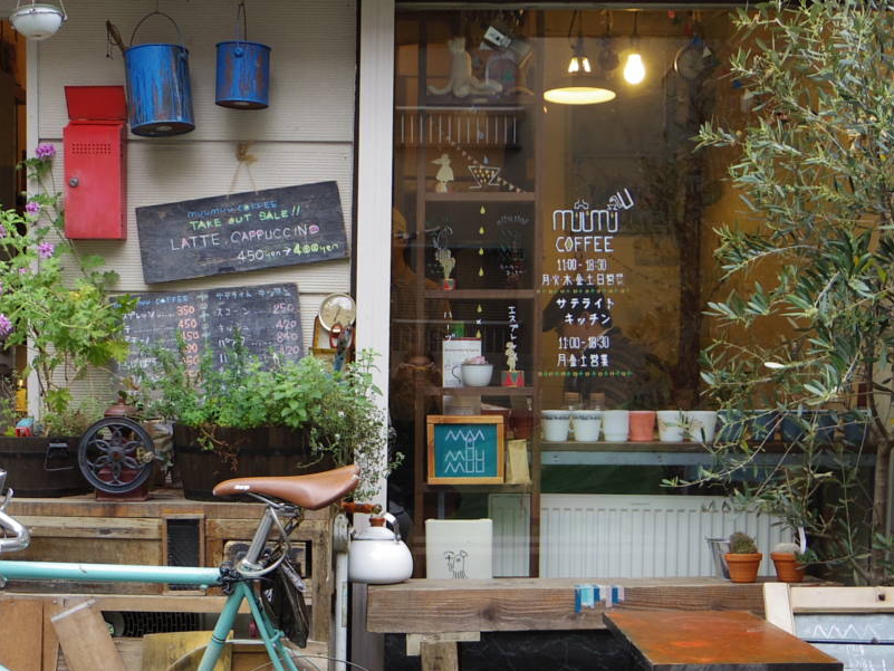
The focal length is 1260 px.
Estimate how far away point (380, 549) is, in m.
4.742
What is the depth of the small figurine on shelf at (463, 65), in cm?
524.6
